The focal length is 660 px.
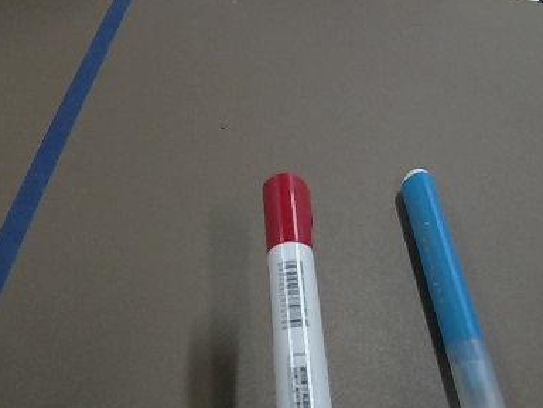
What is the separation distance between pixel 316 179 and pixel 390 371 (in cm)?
10.7

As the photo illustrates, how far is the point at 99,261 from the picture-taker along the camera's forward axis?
0.26 meters

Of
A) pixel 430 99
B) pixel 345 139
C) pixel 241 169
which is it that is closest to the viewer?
pixel 241 169

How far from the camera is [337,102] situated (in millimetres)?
363

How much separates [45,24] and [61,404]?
9.21 inches

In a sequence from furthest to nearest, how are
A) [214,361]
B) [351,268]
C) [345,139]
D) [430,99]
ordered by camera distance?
1. [430,99]
2. [345,139]
3. [351,268]
4. [214,361]

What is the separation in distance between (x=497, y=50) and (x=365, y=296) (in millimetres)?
241

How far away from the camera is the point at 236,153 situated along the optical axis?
1.048 feet

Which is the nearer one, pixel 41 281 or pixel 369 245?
pixel 41 281

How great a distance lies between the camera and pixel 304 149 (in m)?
0.33

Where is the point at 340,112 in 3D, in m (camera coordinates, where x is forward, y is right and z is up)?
(0.357, 0.037, 0.049)

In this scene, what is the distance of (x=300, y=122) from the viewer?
1.133 ft

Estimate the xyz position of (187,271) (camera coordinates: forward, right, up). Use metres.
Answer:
(0.262, -0.034, -0.027)

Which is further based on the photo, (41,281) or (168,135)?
(168,135)

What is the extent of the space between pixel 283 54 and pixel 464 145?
4.57 inches

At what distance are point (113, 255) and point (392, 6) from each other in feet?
0.94

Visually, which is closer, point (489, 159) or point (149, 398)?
point (149, 398)

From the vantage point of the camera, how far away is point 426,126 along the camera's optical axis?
1.184 feet

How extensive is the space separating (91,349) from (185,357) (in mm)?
33

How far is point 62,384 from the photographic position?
8.59 inches

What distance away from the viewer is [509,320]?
0.891ft

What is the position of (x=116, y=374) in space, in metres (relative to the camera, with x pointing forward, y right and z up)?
(0.224, -0.054, -0.059)

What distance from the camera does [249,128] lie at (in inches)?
13.17
